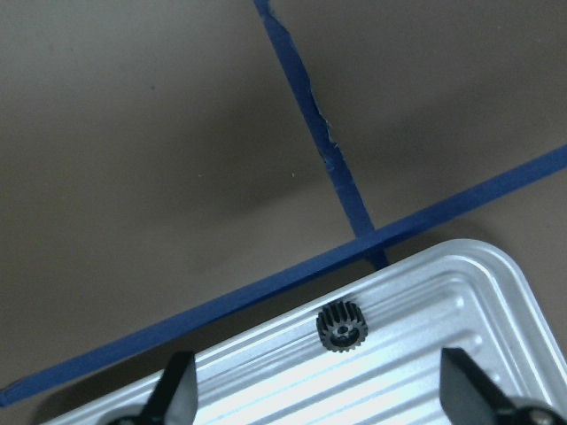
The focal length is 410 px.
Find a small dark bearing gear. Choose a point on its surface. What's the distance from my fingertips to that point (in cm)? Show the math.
Where the fingertips would meet: pixel (315, 360), depth ≈ 16.0 cm
Small dark bearing gear: pixel (341, 323), depth ≈ 18.4 cm
Ahead = object depth − fingertip depth = 18.4 − 16.0 = 2.4 cm
Right of the fingertips ≈ 1.3 cm
Down from the fingertips ≈ -0.8 cm
Straight-line distance = √(ahead² + right² + down²) = √(2.4² + 1.3² + (-0.8)²) = 2.8 cm
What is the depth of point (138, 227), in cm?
20.9
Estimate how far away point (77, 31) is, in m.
0.214
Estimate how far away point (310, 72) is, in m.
0.205
